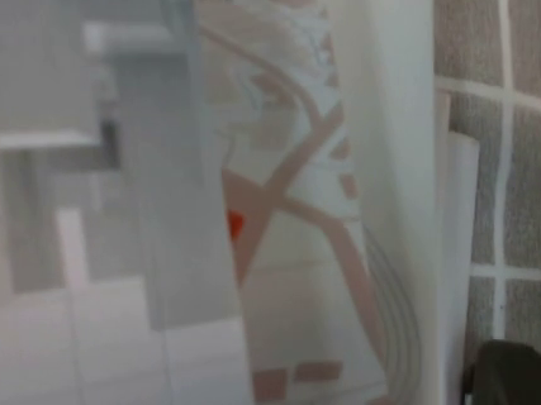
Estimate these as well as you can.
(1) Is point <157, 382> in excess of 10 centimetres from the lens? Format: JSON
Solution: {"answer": false}
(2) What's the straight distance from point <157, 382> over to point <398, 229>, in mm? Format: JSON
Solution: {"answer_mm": 62}
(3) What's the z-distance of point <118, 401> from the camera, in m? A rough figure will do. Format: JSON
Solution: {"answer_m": 0.07}
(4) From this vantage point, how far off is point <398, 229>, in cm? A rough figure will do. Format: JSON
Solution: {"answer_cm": 13}
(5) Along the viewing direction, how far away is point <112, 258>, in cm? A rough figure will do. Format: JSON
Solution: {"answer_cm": 8}
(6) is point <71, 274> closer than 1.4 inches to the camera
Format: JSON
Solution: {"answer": false}
